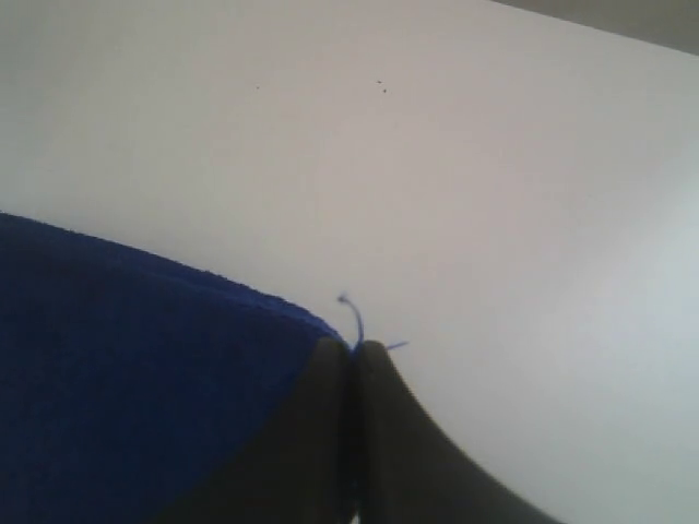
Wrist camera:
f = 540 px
Measured from the camera, pixel (279, 507) is 0.060 metres away.
Measured from the camera, pixel (152, 249) is 0.216 metres away.
Measured from the camera, pixel (653, 254) is 0.238 metres away.
